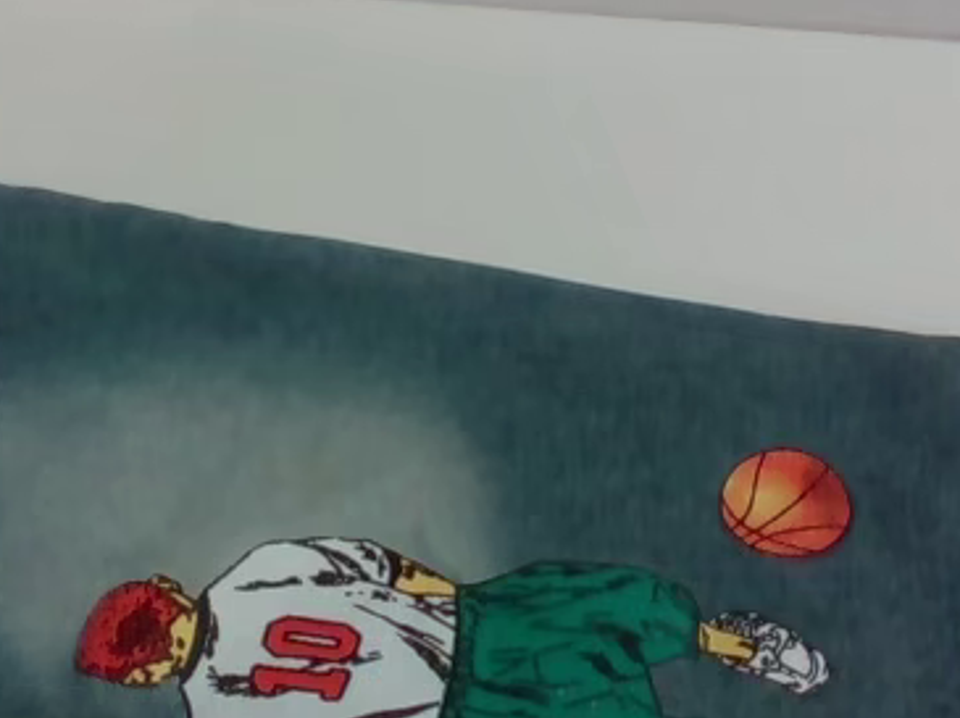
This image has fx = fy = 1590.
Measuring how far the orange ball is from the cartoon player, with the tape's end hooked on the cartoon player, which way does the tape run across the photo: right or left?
right
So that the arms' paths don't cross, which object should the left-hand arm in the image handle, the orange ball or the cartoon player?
the cartoon player
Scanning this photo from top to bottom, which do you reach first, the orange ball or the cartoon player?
the orange ball
